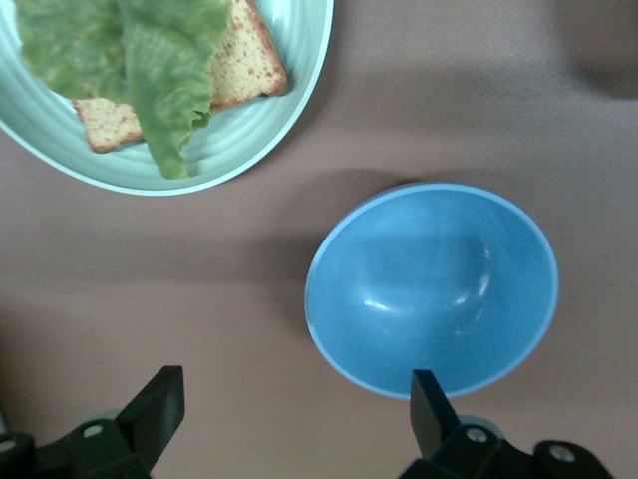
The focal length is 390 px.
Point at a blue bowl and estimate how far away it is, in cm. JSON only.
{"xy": [431, 289], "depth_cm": 26.3}
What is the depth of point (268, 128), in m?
0.21
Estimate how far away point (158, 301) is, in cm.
28.0
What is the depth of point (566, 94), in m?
0.22
